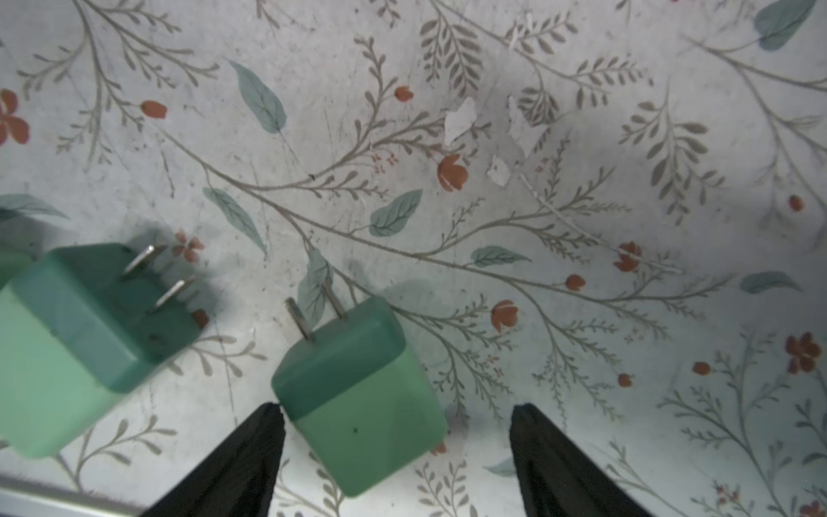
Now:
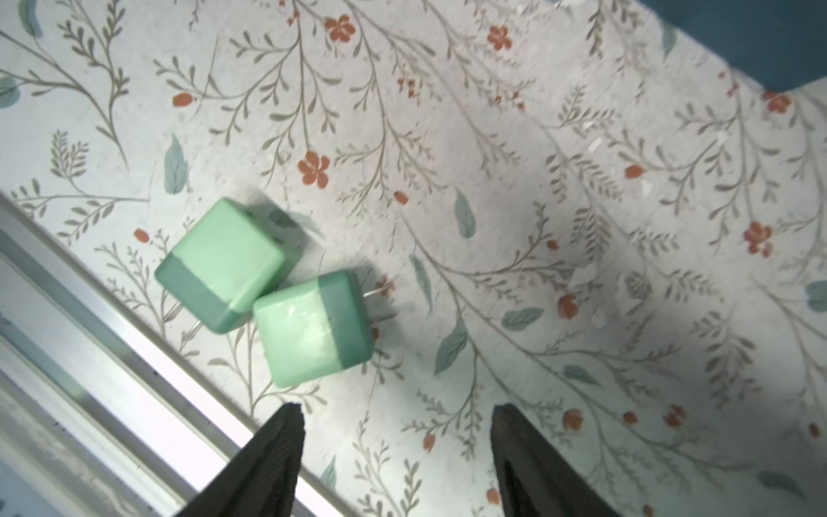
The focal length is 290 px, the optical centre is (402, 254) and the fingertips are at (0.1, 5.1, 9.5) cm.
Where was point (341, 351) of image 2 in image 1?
[99, 373]
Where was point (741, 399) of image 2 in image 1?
[703, 202]
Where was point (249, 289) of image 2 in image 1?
out of view
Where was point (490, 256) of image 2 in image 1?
[320, 144]
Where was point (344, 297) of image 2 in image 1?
[62, 292]
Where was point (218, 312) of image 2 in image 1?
out of view
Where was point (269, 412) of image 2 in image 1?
[103, 476]
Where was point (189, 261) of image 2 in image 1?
out of view
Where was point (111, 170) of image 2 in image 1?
out of view
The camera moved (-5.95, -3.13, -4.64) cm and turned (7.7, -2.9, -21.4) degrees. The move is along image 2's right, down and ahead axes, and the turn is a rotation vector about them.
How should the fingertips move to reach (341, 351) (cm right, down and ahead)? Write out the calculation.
Match in image 1: (99, 373)
Lens distortion: small
With the camera's turn undone = (99, 373) rotated by (-7.7, 2.9, 21.4) degrees = (89, 295)
Parallax in x = 89 − 341 = -252 px
Pixels from centre = 89 − 402 = -313 px
Depth = (focal length × move right − pixels from centre × move ahead) / parallax = (290 × (-5.95) − (-313) × (-4.64)) / (-252) = (-1725.5 − 1452.32) / (-252) = -3177.82 / (-252) = 12.6 cm
Right of the camera ≈ -2.7 cm
Down from the camera ≈ 3.9 cm
From the fingertips = (right, down, depth) − fingertips = (-2.7, 3.9, 12.6) − (0.1, 5.1, 9.5) = (-2.8, -1.2, 3.1) cm
Between the fingers? no
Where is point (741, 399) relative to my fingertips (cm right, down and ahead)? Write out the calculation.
Match in image 1: (703, 202)
Lens distortion: small, but non-square pixels can throw off triangulation
Depth ≈ 16.1 cm
Right of the camera ≈ 18.9 cm
Down from the camera ≈ 7.5 cm
From the fingertips = (right, down, depth) − fingertips = (18.9, 7.5, 16.1) − (0.1, 5.1, 9.5) = (18.8, 2.4, 6.6) cm
Between the fingers? no
